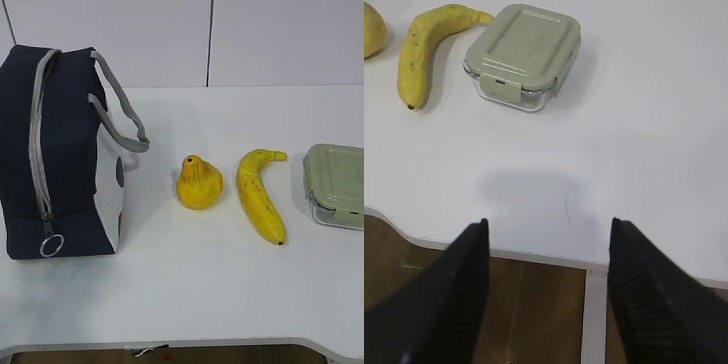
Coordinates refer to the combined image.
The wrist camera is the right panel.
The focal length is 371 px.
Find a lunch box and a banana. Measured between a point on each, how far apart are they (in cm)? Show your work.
Lunch box: pixel (524, 55), depth ≈ 40.1 cm
Banana: pixel (425, 53), depth ≈ 43.5 cm
Offset in the image plane ≈ 11.8 cm
Depth offset = 43.5 - 40.1 = 3.4 cm
Distance = sqrt(offset in the image plane^2 + depth offset^2) = sqrt(11.8^2 + 3.4^2) = 12.3 cm
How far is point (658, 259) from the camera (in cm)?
9.3
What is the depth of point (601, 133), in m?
0.426
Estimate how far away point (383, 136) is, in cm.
39.6
